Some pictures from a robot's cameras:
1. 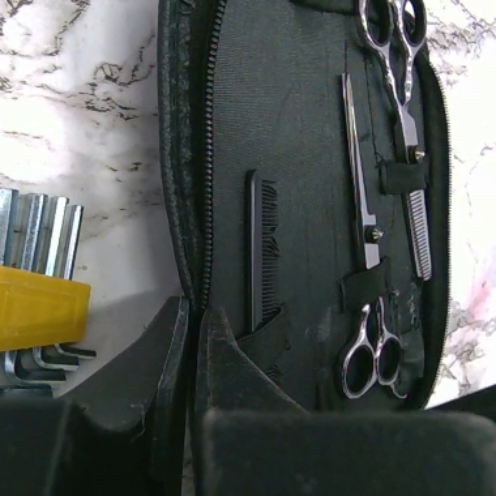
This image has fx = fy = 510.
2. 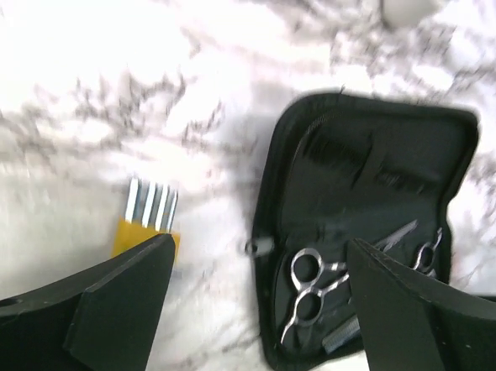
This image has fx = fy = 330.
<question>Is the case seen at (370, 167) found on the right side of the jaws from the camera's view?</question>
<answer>yep</answer>
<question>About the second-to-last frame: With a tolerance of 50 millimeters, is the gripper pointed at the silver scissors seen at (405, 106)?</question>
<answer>nope</answer>
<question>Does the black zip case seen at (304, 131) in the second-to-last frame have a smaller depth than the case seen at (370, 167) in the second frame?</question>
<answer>yep</answer>
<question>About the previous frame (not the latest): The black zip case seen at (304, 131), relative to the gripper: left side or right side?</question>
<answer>right</answer>
